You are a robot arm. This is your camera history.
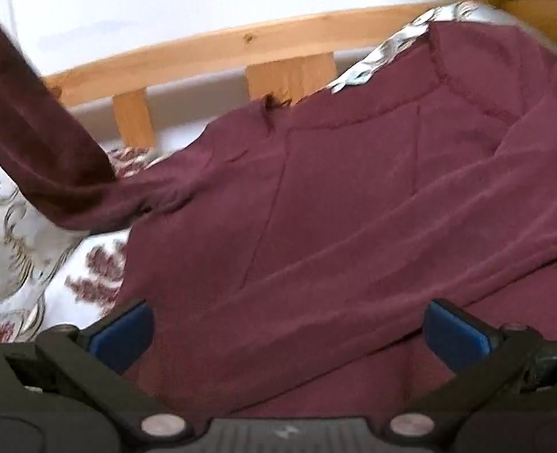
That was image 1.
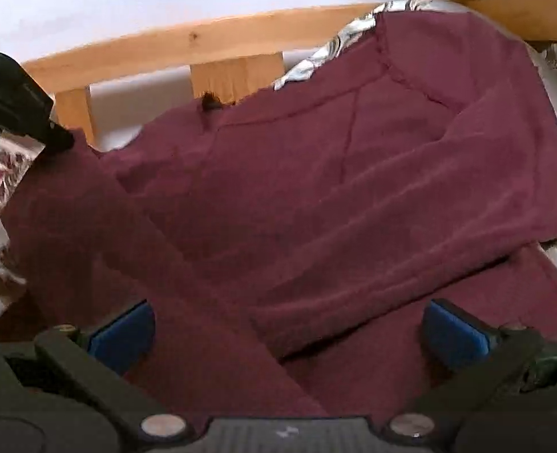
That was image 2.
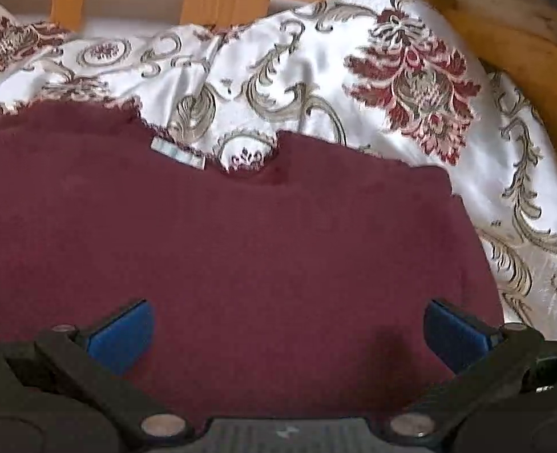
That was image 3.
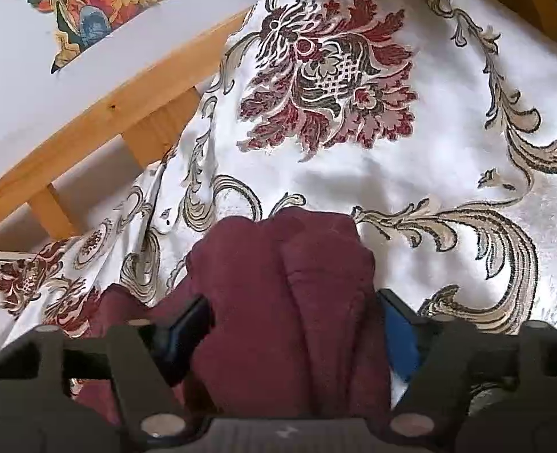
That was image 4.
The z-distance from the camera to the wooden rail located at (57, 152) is 546 millimetres.
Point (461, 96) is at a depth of 243 millimetres.
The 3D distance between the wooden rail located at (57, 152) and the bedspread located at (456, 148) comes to 532 millimetres.
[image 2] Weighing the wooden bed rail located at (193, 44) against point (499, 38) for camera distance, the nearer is point (499, 38).
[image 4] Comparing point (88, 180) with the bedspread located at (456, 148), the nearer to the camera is the bedspread located at (456, 148).
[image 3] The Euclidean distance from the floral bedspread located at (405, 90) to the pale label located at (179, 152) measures 225 millimetres.
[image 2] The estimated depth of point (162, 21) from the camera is 541 millimetres.
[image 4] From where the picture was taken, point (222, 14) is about 562 millimetres away.
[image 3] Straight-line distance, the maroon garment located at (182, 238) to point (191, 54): 311 millimetres.
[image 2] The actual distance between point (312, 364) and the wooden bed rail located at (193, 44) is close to 445 millimetres.
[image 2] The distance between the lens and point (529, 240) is 182 millimetres.
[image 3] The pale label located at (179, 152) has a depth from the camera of 315 millimetres.
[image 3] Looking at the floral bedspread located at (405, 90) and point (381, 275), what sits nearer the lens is point (381, 275).
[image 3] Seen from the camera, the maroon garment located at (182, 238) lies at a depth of 243 millimetres.
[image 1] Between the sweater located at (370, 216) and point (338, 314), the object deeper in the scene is the sweater located at (370, 216).
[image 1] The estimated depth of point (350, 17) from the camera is 514 millimetres.
